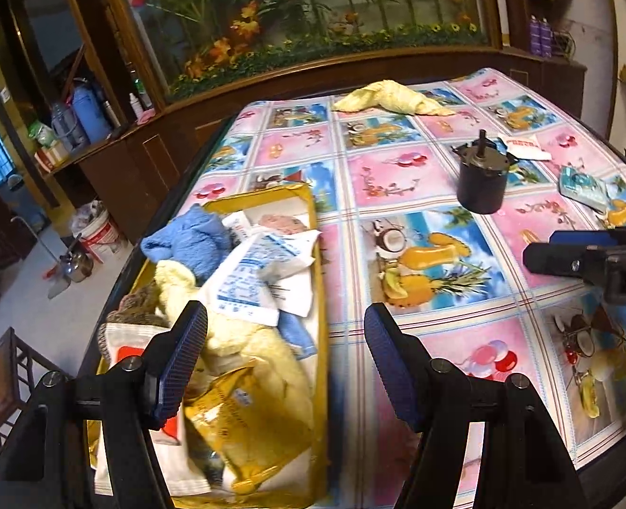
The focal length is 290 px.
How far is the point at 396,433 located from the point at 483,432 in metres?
0.06

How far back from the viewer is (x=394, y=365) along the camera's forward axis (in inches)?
3.36

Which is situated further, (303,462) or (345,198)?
(345,198)

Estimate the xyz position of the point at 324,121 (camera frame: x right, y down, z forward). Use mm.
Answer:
(27, -260, 533)

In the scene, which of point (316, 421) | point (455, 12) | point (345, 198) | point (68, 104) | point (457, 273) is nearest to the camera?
point (316, 421)

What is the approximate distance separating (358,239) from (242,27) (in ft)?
4.22

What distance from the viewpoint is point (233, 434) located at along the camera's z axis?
14.1 centimetres

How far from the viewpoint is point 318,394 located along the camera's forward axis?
0.500 feet

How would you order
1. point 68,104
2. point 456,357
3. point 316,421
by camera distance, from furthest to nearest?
point 68,104, point 456,357, point 316,421

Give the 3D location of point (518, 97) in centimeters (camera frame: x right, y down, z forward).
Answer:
(44.0, -31.0, 43.0)

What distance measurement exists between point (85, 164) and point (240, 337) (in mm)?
1696

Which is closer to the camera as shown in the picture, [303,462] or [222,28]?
[303,462]

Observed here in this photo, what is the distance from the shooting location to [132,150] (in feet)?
4.02

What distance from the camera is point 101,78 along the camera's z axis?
1.03m

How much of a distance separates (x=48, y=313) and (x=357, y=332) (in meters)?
2.26

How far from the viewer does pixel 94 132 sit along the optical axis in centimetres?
119.4

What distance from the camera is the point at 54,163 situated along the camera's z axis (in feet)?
4.08

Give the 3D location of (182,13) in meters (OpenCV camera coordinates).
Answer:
(-0.591, -1.144, 0.931)

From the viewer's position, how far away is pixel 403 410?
0.242 ft

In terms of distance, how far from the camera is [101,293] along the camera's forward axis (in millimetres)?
1444

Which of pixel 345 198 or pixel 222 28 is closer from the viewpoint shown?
pixel 345 198

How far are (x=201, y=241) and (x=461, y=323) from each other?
0.23 meters

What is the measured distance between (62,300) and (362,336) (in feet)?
7.16
